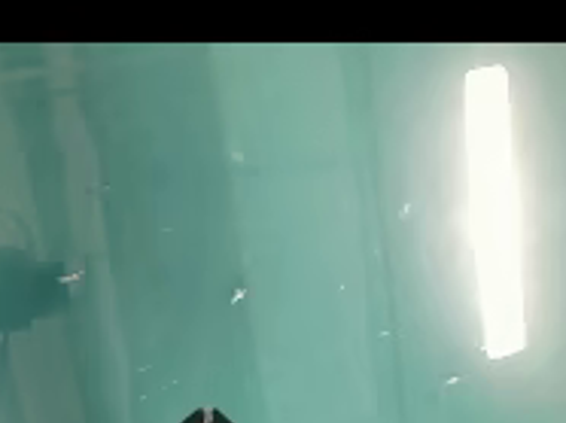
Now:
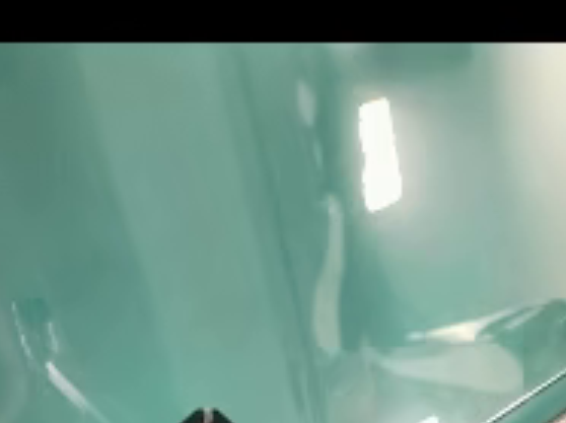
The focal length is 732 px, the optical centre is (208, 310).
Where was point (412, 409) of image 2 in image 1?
out of view
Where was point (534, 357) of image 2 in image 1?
out of view
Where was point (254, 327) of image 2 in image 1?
out of view
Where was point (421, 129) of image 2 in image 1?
out of view
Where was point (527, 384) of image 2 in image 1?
out of view
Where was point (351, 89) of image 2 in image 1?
out of view
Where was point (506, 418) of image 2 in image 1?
out of view
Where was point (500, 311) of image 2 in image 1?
out of view
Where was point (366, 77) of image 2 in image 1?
out of view
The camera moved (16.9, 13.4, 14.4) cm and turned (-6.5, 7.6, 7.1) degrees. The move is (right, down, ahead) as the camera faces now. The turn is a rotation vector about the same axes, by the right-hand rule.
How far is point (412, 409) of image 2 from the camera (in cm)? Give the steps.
Same point in image 1: out of view, so can't triangulate
Estimated depth ≈ 43.3 cm
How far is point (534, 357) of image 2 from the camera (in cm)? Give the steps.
Same point in image 1: out of view, so can't triangulate
Estimated depth ≈ 47.5 cm
